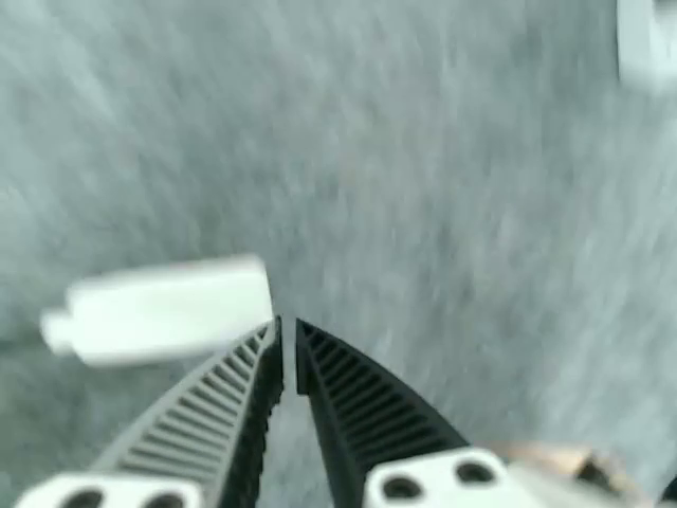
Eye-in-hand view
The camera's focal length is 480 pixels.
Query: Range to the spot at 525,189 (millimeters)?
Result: The estimated depth of the spot at 525,189 from the camera is 202 mm.
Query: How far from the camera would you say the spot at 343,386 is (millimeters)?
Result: Measured from the camera, the spot at 343,386 is 102 mm away.
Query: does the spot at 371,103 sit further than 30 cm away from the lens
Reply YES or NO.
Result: NO
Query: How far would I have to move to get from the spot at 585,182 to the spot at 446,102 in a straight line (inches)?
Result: The direct distance between the spot at 585,182 and the spot at 446,102 works out to 2.9 in.
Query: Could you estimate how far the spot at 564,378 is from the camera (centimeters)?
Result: The spot at 564,378 is at a depth of 19.8 cm.
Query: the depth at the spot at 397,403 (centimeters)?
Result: The depth of the spot at 397,403 is 9.3 cm.
